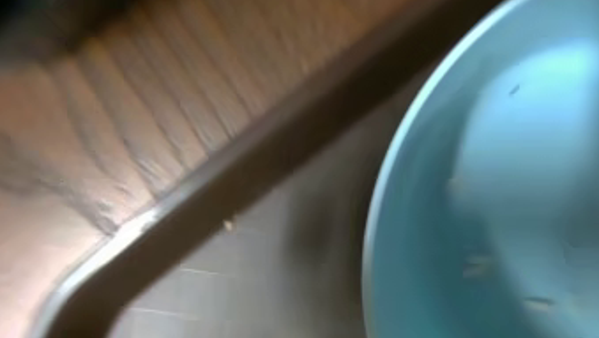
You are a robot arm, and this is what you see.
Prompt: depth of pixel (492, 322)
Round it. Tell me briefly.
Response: I'd say 6 in.

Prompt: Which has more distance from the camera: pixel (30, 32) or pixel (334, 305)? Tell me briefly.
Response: The farther one is pixel (334, 305).

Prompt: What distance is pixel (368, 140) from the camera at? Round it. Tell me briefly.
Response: I'd say 6 in.

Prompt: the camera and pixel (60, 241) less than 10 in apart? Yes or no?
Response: Yes.

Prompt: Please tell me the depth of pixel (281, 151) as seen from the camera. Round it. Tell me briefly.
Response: It's about 6 in away.

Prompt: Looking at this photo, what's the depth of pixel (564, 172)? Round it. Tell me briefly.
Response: Around 6 in.

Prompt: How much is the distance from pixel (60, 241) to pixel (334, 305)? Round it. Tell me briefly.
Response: roughly 3 in

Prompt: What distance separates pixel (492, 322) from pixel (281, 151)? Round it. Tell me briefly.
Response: ~3 in

